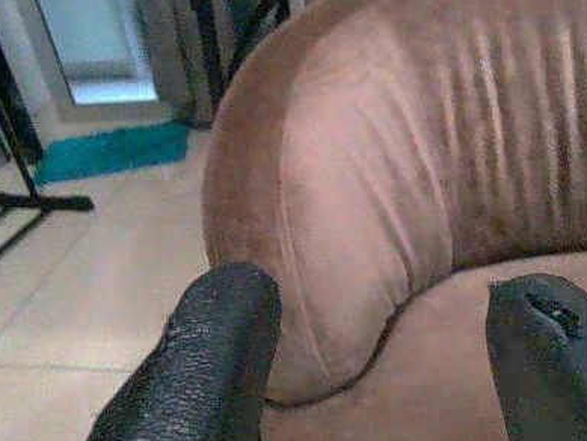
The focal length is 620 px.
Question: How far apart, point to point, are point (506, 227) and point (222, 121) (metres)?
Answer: 0.377 metres

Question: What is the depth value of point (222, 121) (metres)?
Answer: 0.632 metres

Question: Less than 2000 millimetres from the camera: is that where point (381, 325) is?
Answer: yes

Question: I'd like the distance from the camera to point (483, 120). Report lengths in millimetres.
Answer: 724 millimetres

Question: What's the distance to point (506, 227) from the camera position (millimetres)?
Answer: 760 millimetres

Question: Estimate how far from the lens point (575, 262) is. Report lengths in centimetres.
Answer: 76.6 centimetres

